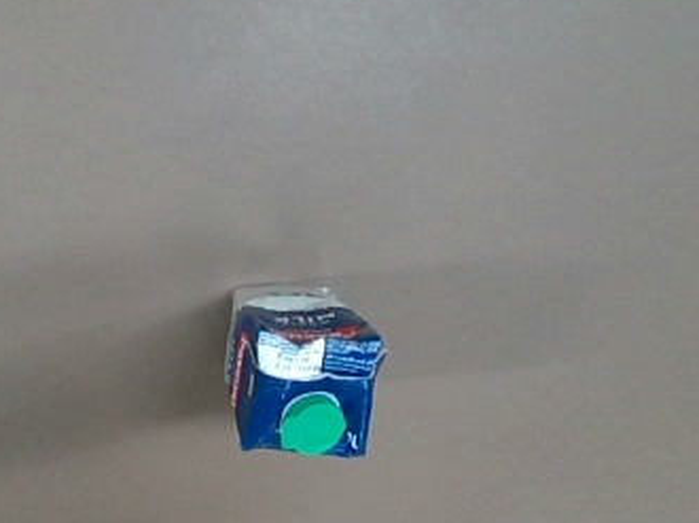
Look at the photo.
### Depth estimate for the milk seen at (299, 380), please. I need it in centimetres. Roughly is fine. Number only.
41

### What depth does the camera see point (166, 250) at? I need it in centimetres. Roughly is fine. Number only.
59

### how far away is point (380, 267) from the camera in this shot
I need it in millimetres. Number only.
618

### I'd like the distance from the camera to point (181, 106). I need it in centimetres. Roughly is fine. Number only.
58

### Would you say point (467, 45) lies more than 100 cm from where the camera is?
No.

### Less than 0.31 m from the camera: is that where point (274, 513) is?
No.

